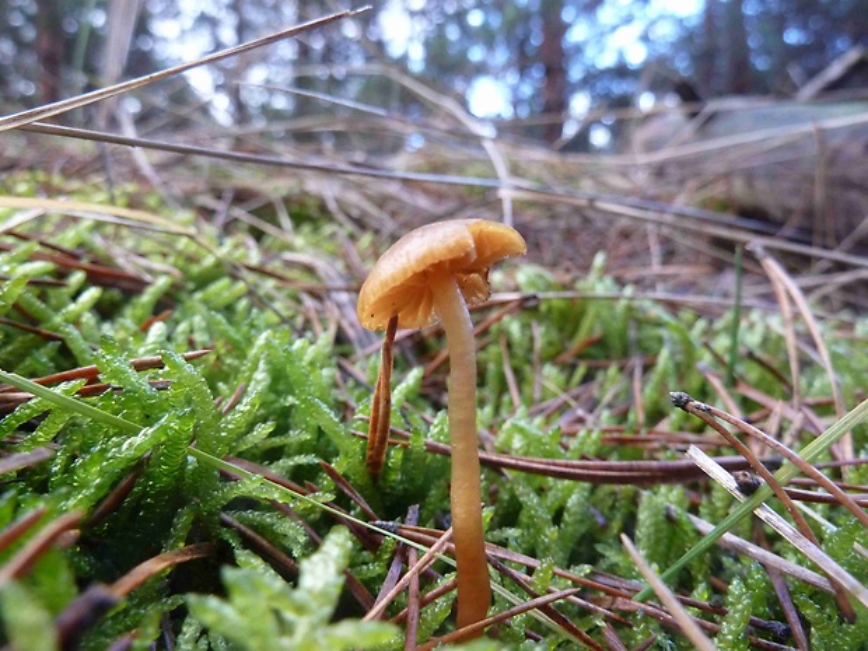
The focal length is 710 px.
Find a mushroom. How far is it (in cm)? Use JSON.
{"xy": [445, 298], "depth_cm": 9.2}
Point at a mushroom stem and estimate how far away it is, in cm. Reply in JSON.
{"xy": [465, 452], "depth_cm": 8.9}
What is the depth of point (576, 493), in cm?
11.2
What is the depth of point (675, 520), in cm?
11.3
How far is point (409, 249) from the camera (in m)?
0.08
